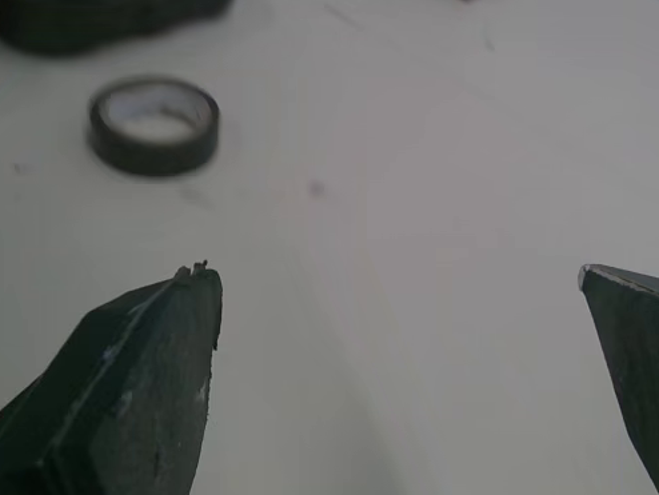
[INFO] Distance (pixel 358,470, the tape roll at 155,127): 0.169 m
[INFO] Distance (pixel 124,306, pixel 378,455): 0.104 m
[INFO] Distance (pixel 95,51, pixel 172,284): 0.238 m
[INFO] Distance (pixel 132,171, pixel 158,367): 0.166 m
[INFO] depth to the tape roll at 155,127: 0.237 m
[INFO] sensor-to-pixel 158,367 distance: 0.071 m
[INFO] pixel 95,51 camera range: 0.272 m
[INFO] pixel 132,171 camera distance: 0.219 m
